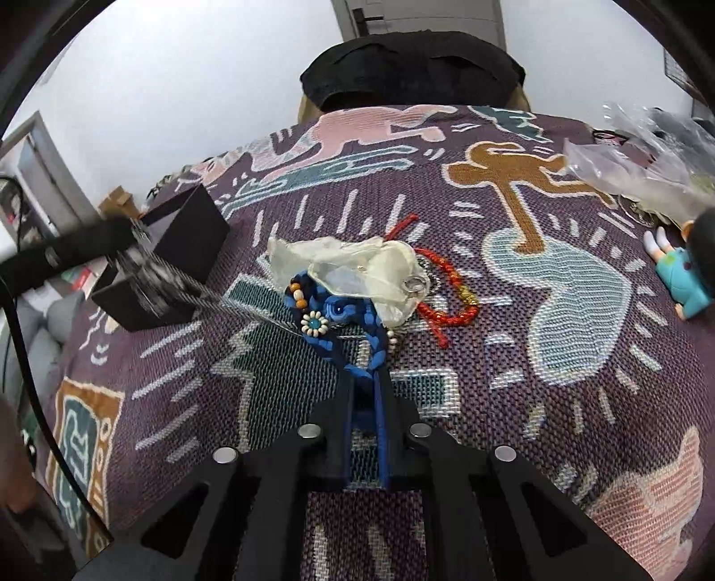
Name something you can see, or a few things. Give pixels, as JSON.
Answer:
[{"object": "silver chain", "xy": [188, 286]}]

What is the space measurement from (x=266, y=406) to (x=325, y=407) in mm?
57

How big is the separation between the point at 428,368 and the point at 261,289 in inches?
4.96

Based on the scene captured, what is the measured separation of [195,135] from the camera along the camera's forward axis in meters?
1.323

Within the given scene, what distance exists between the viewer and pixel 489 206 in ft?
0.615

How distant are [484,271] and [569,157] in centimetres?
17.1

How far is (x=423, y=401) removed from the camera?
0.392ft

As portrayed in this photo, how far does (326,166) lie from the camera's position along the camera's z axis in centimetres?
28.5

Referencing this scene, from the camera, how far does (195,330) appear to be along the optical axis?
181 millimetres

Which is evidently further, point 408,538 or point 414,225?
point 414,225

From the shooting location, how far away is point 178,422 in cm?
13.7

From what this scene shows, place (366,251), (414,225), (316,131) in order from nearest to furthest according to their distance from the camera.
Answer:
1. (366,251)
2. (414,225)
3. (316,131)

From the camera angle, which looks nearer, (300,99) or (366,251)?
(366,251)

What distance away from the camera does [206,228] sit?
0.699 ft

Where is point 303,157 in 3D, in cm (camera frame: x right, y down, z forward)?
(-7.8, -20.0, 32.3)

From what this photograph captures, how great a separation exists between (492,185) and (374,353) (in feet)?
0.593

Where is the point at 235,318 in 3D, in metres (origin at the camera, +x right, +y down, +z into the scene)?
(-0.087, 0.008, 0.176)

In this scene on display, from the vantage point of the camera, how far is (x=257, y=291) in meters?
0.186
